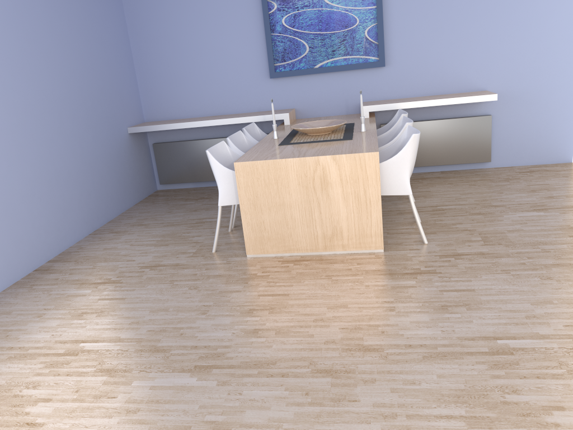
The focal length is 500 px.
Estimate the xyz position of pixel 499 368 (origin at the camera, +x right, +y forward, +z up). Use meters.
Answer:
(0.92, 2.13, -0.66)

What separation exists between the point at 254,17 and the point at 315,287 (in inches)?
138

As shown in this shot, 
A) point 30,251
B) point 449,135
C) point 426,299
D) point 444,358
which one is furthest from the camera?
point 449,135

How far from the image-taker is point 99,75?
16.4ft

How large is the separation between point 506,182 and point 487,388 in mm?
3300

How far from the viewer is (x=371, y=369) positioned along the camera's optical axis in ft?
7.31

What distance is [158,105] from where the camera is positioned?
5.86 metres

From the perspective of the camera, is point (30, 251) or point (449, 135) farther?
point (449, 135)

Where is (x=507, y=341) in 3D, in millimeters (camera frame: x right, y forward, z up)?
(1031, 2318, -592)

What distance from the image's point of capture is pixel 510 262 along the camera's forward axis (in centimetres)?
313

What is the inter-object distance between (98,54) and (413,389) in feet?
14.7

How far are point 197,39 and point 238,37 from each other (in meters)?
0.47

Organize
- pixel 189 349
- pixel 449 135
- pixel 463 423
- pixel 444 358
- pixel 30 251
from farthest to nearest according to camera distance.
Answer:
pixel 449 135
pixel 30 251
pixel 189 349
pixel 444 358
pixel 463 423

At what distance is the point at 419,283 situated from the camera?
2.99 metres

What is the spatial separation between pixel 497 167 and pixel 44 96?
15.0ft

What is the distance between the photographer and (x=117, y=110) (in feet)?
17.4

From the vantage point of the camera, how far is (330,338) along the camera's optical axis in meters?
2.51

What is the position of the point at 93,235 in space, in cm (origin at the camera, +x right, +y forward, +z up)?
(-179, 461, -20)

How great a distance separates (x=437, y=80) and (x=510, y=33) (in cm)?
82

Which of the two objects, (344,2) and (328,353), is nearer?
(328,353)

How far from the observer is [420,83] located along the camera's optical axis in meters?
5.33

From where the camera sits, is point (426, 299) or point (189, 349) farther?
point (426, 299)

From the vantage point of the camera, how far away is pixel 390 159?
11.4 ft
